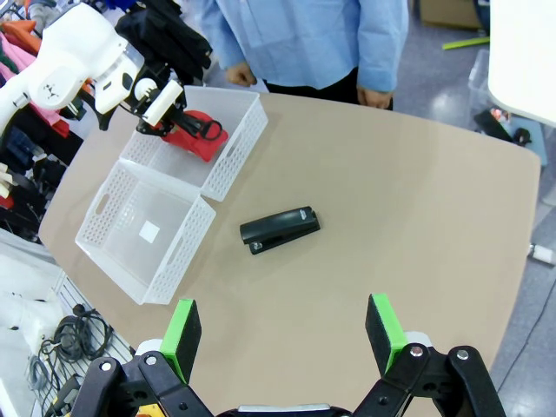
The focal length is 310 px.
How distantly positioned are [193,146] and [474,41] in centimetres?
199.6

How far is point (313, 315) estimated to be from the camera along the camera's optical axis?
439mm

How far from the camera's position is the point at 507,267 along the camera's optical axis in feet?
1.168

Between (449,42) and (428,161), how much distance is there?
180.7 cm

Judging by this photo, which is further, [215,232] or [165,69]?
[165,69]

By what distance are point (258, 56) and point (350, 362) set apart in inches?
24.56

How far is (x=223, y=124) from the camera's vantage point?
25.80 inches

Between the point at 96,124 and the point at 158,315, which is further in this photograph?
the point at 96,124

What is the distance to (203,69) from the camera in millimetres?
2362

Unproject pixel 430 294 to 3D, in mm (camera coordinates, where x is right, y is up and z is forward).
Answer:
(207, -109, 388)

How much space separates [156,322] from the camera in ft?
1.740

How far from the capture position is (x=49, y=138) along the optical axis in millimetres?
1536

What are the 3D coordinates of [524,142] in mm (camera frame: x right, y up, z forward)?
(840, 247, 825)

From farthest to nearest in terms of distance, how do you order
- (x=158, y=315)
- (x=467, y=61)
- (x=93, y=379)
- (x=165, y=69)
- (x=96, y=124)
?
(x=165, y=69) → (x=467, y=61) → (x=96, y=124) → (x=158, y=315) → (x=93, y=379)

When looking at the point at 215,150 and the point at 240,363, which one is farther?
the point at 215,150

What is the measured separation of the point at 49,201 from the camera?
8.625 ft

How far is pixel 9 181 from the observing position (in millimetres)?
1398

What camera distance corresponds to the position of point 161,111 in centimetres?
45.6

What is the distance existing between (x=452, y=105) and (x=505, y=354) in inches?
50.11

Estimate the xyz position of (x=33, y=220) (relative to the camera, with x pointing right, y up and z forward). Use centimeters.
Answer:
(-226.4, -4.7, 228.3)

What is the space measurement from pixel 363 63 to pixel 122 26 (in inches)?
82.42

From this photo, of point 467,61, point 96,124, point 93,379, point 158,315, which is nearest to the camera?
point 93,379

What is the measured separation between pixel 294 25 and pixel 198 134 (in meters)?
0.281
